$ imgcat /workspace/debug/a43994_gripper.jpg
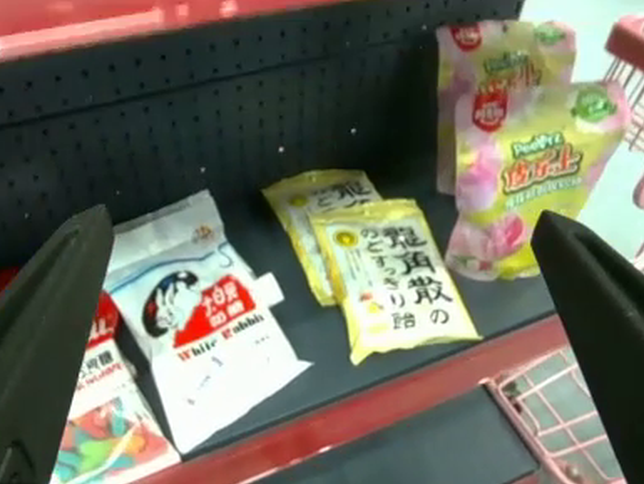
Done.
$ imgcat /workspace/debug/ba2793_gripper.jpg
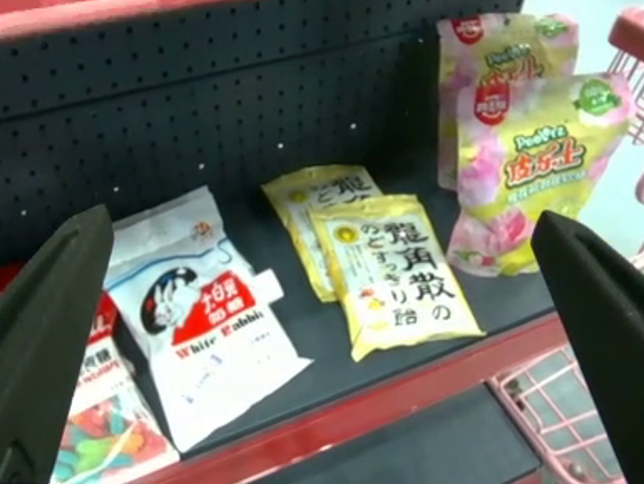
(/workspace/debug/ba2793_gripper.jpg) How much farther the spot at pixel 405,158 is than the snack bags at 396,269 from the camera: 14.5 cm.
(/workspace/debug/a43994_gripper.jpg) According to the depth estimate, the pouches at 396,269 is 57.9 cm from the camera.
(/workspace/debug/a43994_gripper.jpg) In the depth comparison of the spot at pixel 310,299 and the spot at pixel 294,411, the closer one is the spot at pixel 294,411.
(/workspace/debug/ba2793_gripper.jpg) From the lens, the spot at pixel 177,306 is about 49.3 cm away.
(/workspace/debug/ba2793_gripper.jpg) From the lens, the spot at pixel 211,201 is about 56.1 cm away.
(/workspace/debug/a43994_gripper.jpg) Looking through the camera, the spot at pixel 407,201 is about 65.5 cm away.
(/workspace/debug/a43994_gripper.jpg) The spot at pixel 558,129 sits 53.1 cm from the camera.
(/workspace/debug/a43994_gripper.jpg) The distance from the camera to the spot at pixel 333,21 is 56.7 cm.
